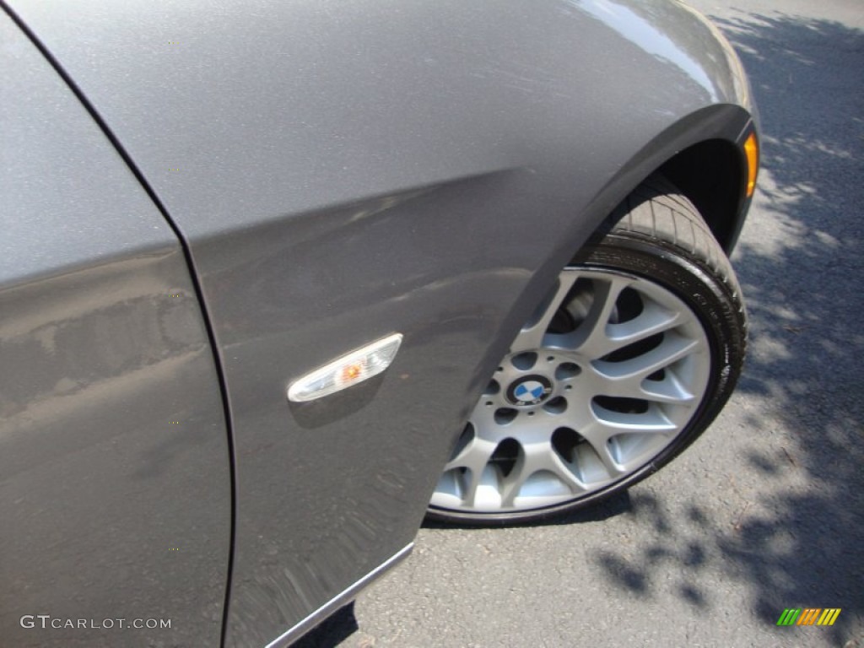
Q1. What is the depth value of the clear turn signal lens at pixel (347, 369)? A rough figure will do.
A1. 4ft.

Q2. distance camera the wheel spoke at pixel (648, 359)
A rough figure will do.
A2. 5ft.

